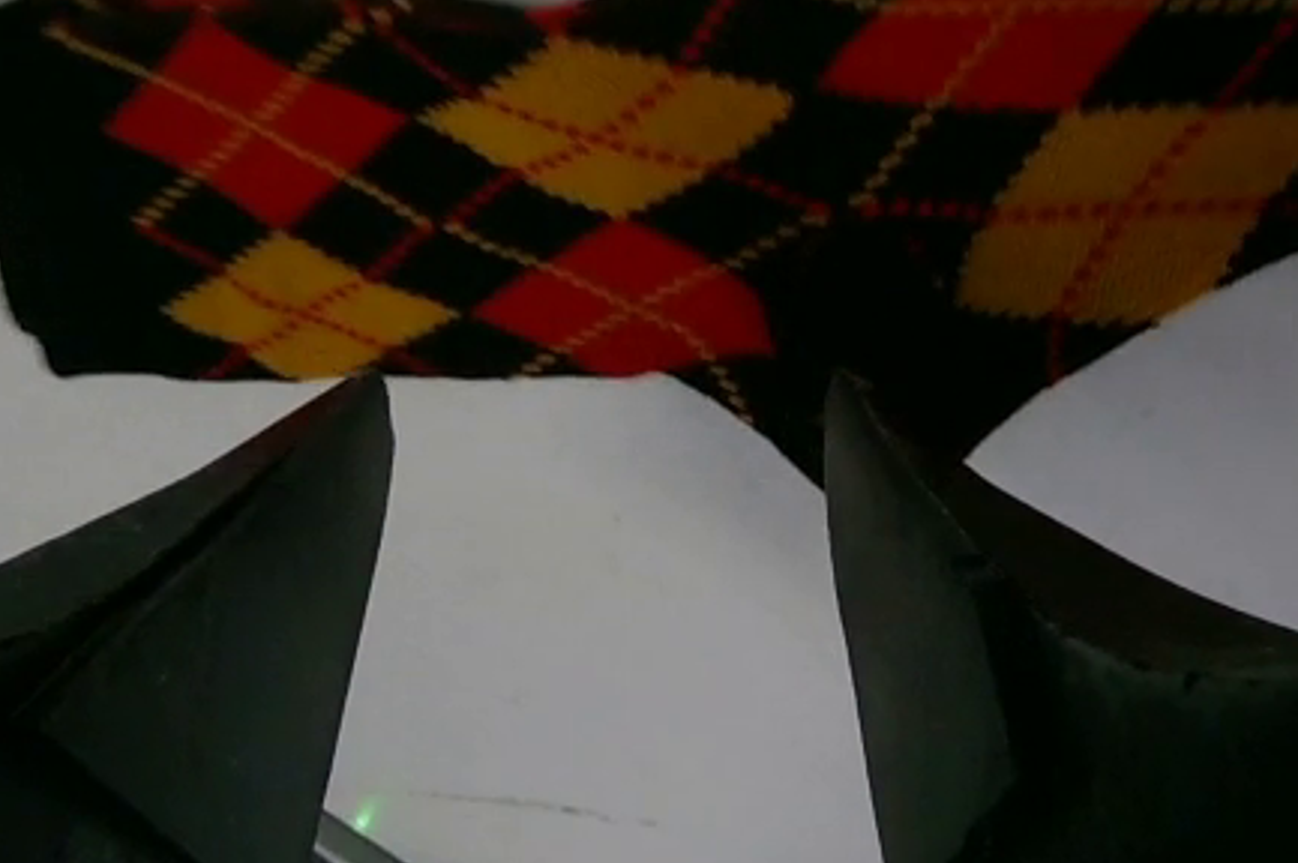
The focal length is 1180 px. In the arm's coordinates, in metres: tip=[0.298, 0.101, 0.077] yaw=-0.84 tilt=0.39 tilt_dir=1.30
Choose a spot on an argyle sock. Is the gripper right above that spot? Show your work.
Argyle sock: at (930, 145)
Going straight down, the gripper lands at: (682, 216)
Gap right in the image ≈ 0.037 m
Gap up in the image ≈ 0.016 m
Image right, in the arm's axes = (cos(yaw), sin(yaw)) = (cos(-0.84), sin(-0.84)) = (0.667, -0.745)
Image up, in the arm's axes = (-sin(yaw), cos(yaw)) = (0.745, 0.667)
Move = gap right × image right + gap up × image up = 0.037 × (0.667, -0.745) + 0.016 × (0.745, 0.667) = (0.037, -0.017) m
Goal = tip + move = (0.298, 0.101) + (0.037, -0.017) = (0.335, 0.084) m
Length of the move = √(0.037² + (-0.017)²) = 0.041 m
Lined up (within 0.02 m)? 0.041 ≥ 0.02, so no
